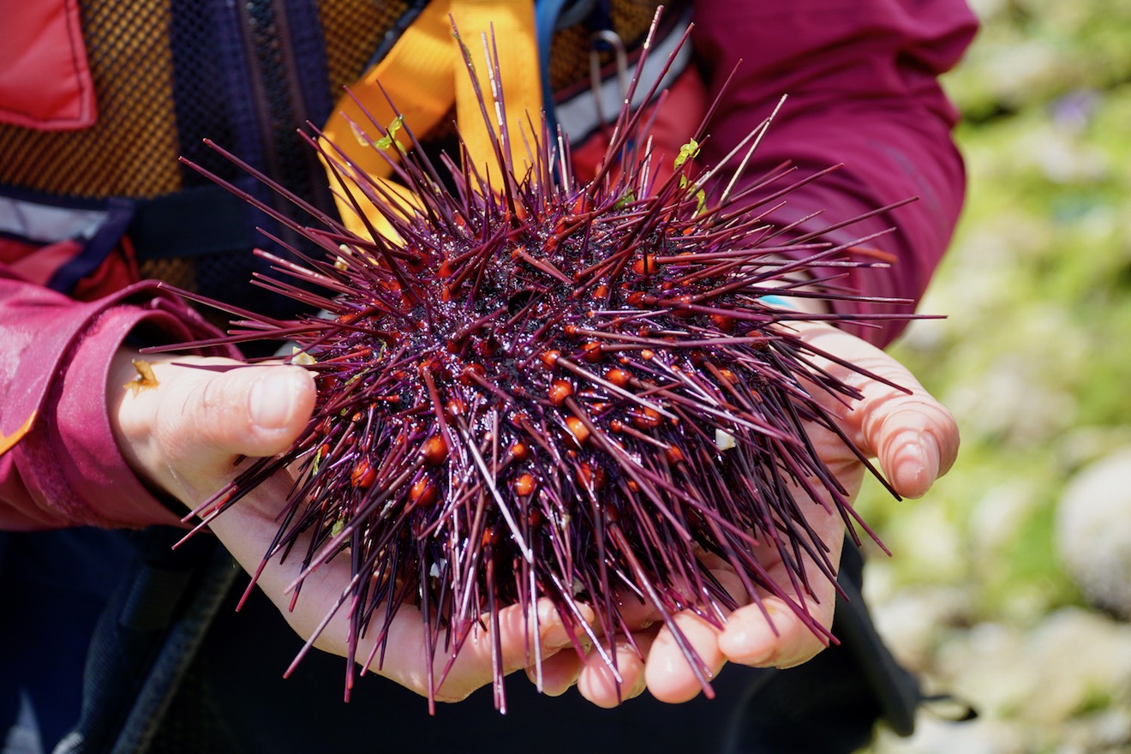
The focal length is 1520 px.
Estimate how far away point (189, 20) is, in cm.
73.5
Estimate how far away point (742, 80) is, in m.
0.85
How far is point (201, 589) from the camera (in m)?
0.73
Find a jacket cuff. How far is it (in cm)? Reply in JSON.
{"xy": [84, 425], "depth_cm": 63.5}
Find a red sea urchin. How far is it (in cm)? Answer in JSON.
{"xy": [552, 389], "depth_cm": 57.9}
